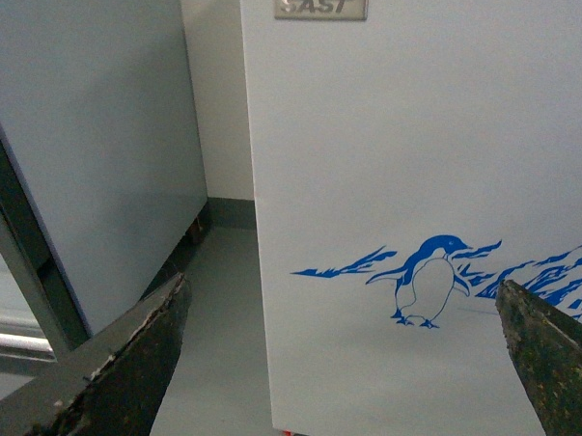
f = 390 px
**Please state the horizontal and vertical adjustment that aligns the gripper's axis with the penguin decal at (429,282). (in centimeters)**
Go 11.8 cm to the right and 19.6 cm down.

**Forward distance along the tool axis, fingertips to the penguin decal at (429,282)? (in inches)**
Still 9.1 in.

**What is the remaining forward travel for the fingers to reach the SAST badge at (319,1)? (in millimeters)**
243 mm forward.

